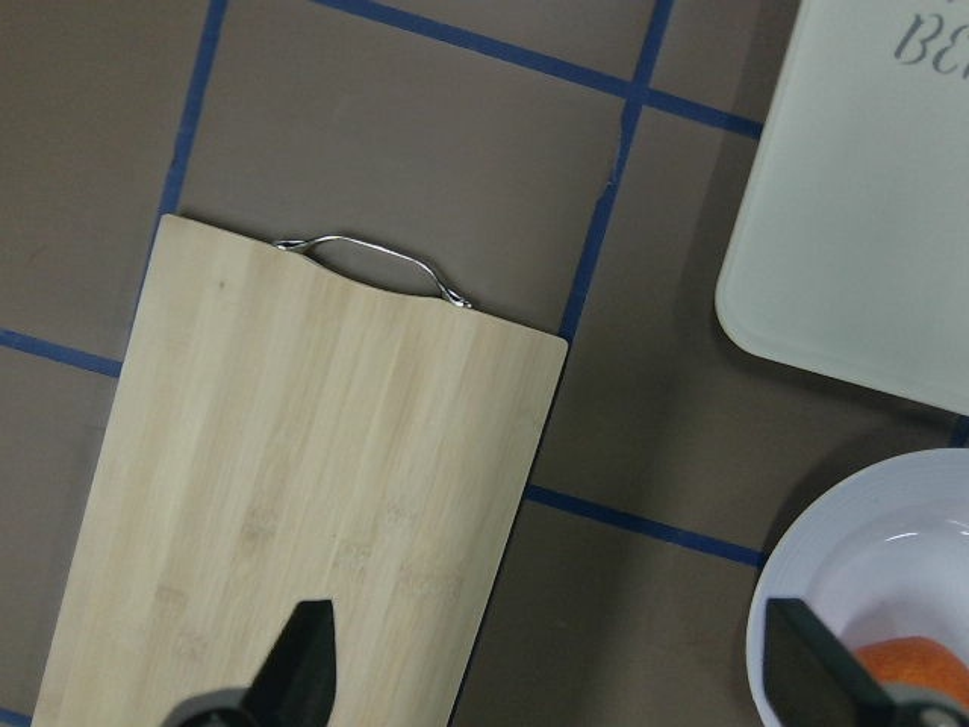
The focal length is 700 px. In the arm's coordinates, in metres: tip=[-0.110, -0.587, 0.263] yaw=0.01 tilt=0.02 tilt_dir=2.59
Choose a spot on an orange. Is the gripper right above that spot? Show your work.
Orange: at (913, 659)
Spot straight below the gripper: (517, 422)
Gap right in the image ≈ 0.233 m
Gap up in the image ≈ -0.140 m
Image right, in the arm's axes = (cos(yaw), sin(yaw)) = (cos(0.01), sin(0.01)) = (1.000, 0.010)
Image up, in the arm's axes = (-sin(yaw), cos(yaw)) = (-0.010, 1.000)
Move = gap right × image right + gap up × image up = 0.233 × (1.000, 0.010) + (-0.140) × (-0.010, 1.000) = (0.234, -0.138) m
New position = tip + move = (-0.110, -0.587) + (0.234, -0.138) = (0.124, -0.725) m
Length of the move = √(0.234² + (-0.138)²) = 0.272 m
Lined up (within 0.02 m)? 0.272 ≥ 0.02, so no
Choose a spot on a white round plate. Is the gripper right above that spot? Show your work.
White round plate: at (875, 553)
Spot straight below the gripper: (517, 422)
Gap right in the image ≈ 0.215 m
Gap up in the image ≈ -0.082 m
Image right, in the arm's axes = (cos(yaw), sin(yaw)) = (cos(0.01), sin(0.01)) = (1.000, 0.010)
Image up, in the arm's axes = (-sin(yaw), cos(yaw)) = (-0.010, 1.000)
Move = gap right × image right + gap up × image up = 0.215 × (1.000, 0.010) + (-0.082) × (-0.010, 1.000) = (0.216, -0.080) m
New position = tip + move = (-0.110, -0.587) + (0.216, -0.080) = (0.106, -0.667) m
Length of the move = √(0.216² + (-0.080)²) = 0.230 m
Lined up (within 0.02 m)? 0.230 ≥ 0.02, so no
